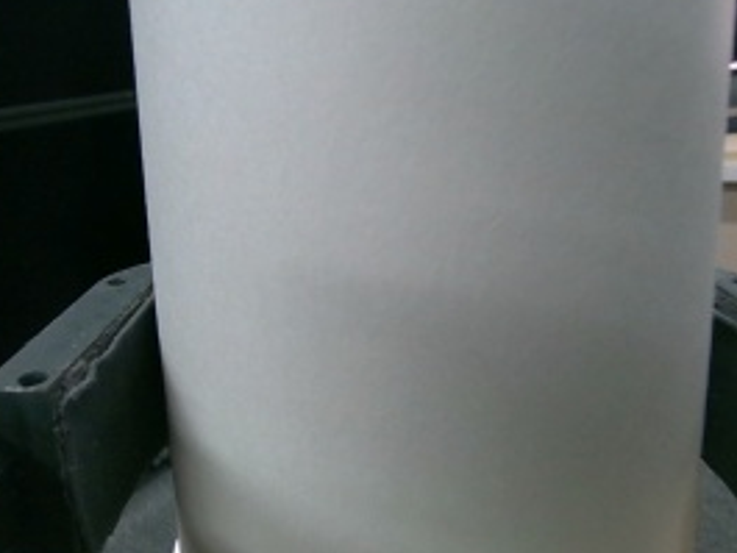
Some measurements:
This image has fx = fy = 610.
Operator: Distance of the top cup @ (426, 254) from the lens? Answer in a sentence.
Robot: The distance from the camera to the top cup @ (426, 254) is 2.3 in.
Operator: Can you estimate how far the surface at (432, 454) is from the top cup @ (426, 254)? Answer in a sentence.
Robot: The actual distance between the top cup @ (426, 254) and the surface at (432, 454) is close to 0.8 in.
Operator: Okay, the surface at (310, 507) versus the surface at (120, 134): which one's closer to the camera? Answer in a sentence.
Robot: Looking at the surface at (310, 507) and the surface at (120, 134), the camera sits closer to the surface at (310, 507).
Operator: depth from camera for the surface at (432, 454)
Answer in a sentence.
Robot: Looking through the camera, the surface at (432, 454) is about 2.5 in away.
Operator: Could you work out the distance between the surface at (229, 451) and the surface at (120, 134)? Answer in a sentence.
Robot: Going straight from the surface at (229, 451) to the surface at (120, 134) covers 53.2 in.
